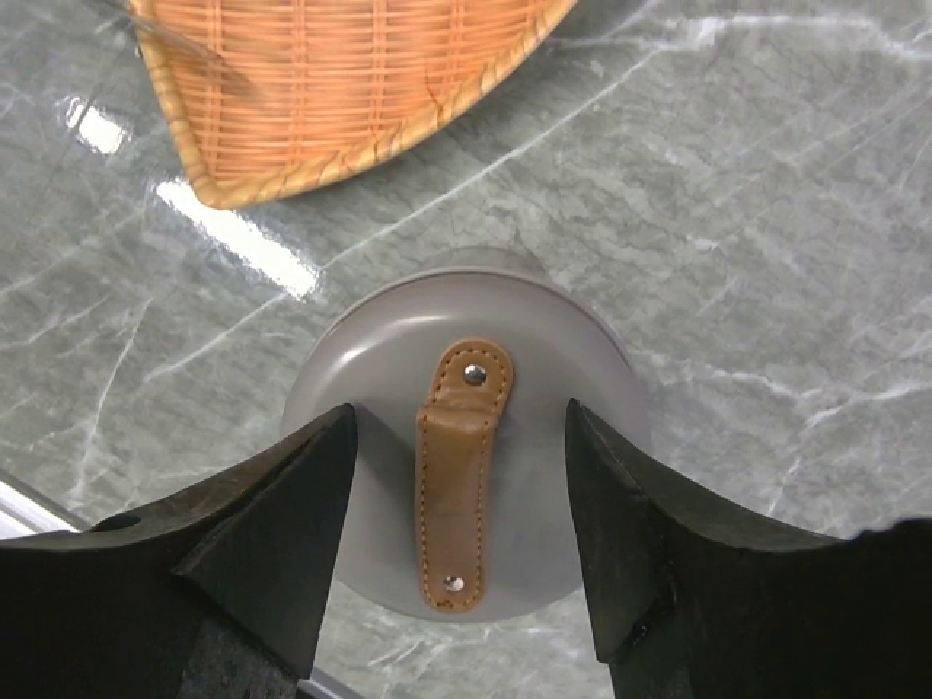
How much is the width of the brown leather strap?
1.8 centimeters

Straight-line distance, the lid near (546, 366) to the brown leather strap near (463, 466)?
3.3 centimeters

